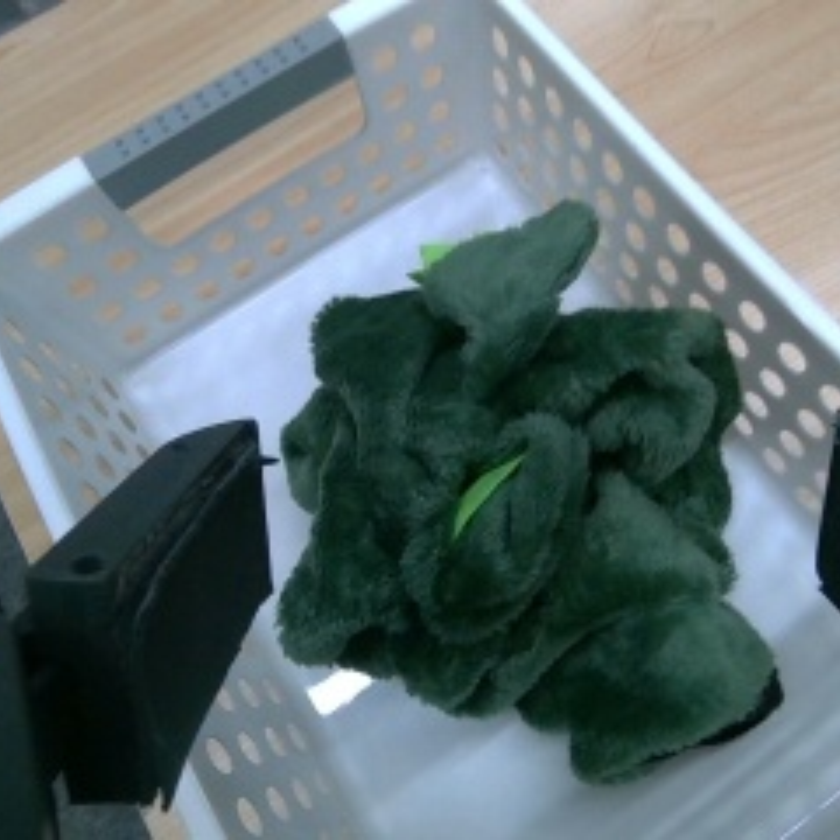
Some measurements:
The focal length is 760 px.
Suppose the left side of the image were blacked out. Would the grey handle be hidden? yes
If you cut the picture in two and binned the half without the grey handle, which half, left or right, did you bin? right
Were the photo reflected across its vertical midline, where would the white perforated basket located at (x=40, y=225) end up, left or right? right
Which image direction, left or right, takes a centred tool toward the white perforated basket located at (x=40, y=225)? left
